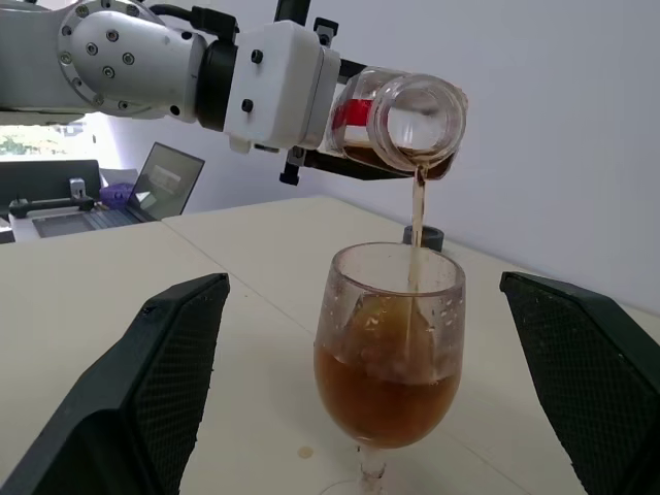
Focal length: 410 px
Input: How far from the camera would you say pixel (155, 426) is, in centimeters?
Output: 6.4 cm
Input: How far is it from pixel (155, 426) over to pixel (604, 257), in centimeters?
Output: 60.9 cm
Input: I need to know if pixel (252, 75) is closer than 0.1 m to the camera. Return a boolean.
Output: false
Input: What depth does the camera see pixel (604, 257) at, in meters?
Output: 0.528 m
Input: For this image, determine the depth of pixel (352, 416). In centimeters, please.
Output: 17.1 cm
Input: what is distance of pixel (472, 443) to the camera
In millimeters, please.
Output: 288 mm
